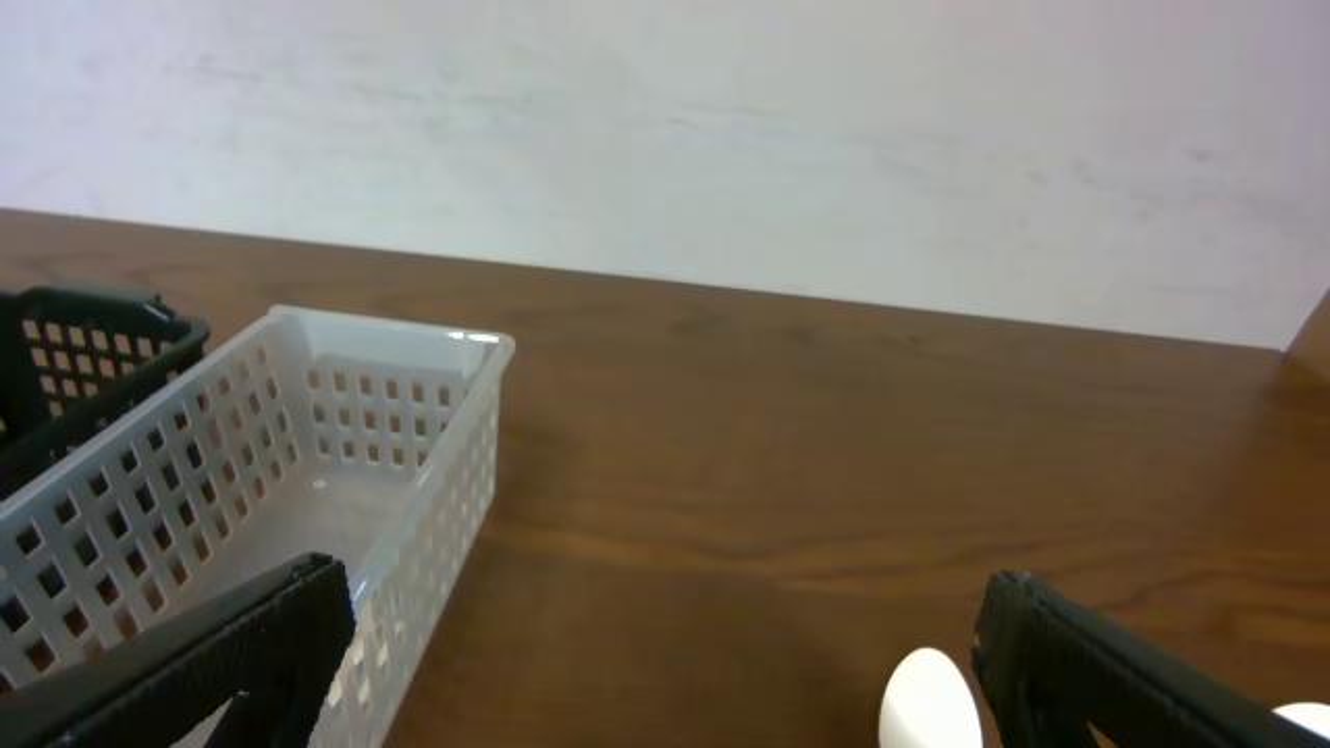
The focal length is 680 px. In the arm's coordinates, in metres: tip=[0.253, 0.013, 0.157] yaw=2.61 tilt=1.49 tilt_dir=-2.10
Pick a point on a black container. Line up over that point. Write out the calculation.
Black container: pixel (98, 343)
Going straight down, the gripper lands: below the image
Gap right in the image ≈ -0.271 m
Gap up in the image ≈ 0.221 m
Image right, in the arm's axes = (cos(yaw), sin(yaw)) = (cos(2.61), sin(2.61)) = (-0.862, 0.507)
Image up, in the arm's axes = (-sin(yaw), cos(yaw)) = (-0.507, -0.862)
Move = gap right × image right + gap up × image up = -0.271 × (-0.862, 0.507) + 0.221 × (-0.507, -0.862) = (0.122, -0.328) m
New position = tip + move = (0.253, 0.013) + (0.122, -0.328) = (0.375, -0.315) m
Length of the move = √(0.122² + (-0.328)²) = 0.350 m
Lined up already (within 0.02 m)? 0.350 ≥ 0.02, so no
